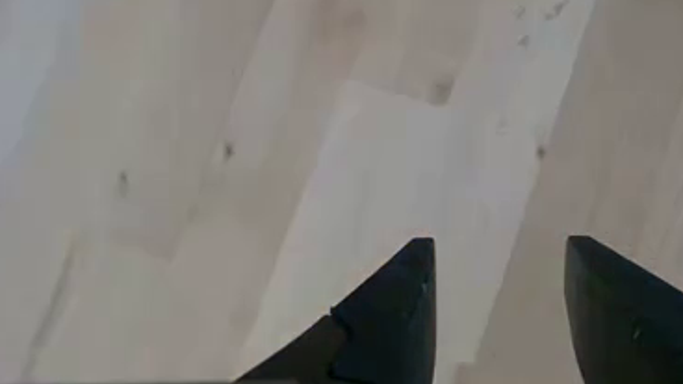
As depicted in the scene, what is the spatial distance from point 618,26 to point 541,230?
0.09 metres

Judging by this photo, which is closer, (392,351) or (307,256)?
(392,351)

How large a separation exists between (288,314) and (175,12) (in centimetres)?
15.1

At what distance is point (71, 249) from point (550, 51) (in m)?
0.23

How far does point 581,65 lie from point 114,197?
0.710 ft

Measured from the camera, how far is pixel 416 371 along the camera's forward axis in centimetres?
8.1

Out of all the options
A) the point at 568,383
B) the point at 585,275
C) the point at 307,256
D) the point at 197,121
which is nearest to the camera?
the point at 585,275

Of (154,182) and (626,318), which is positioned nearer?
(626,318)

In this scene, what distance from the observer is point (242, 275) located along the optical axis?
0.890 feet

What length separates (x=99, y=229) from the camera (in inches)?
11.48

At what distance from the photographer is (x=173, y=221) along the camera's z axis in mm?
282

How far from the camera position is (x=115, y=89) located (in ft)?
0.98

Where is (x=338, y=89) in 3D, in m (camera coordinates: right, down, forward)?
(-0.001, -0.046, 0.269)

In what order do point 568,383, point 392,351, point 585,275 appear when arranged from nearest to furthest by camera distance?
point 392,351, point 585,275, point 568,383

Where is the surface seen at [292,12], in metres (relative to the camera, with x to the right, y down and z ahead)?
(-0.022, -0.083, 0.279)

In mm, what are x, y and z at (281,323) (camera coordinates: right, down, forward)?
(-24, 55, 264)

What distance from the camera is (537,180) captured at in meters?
0.24

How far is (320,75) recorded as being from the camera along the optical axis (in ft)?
0.89

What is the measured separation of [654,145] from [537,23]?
0.07 metres

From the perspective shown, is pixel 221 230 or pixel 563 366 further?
pixel 221 230

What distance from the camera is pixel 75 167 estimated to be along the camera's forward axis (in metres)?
0.30

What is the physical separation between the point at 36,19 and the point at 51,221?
10.0 centimetres

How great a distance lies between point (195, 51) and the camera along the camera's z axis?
0.29 meters
